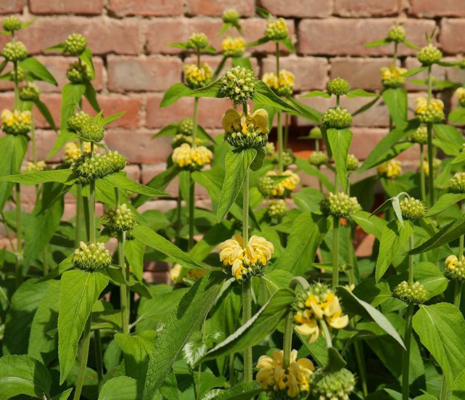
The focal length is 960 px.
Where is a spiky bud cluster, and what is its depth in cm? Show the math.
Pixel: (91, 256)
Opposite edges: (72, 256), (111, 256)
Size in the image = 111 - 72 = 39 px
Real size ≈ 4.0 cm
Distance = focal length × real size / size in the image = 960 × 4.0 / 39 = 98.5 cm
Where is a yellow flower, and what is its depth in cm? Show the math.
Pixel: (283, 376)
Opposite edges: (257, 367), (309, 377)
Size in the image = √((309 - 257)² + (377 - 367)²) = 53 px
Real size ≈ 4.6 cm
Distance = focal length × real size / size in the image = 960 × 4.6 / 53 = 83.3 cm
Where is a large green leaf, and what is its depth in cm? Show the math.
Pixel: (76, 312)
Opposite edges: (60, 382), (86, 270)
Size in the image = √((86 - 60)² + (382 - 270)²) = 115 px
Real size ≈ 11.2 cm
Distance = focal length × real size / size in the image = 960 × 11.2 / 115 = 93.5 cm
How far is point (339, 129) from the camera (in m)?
1.189
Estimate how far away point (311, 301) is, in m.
0.770
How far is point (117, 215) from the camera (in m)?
1.097
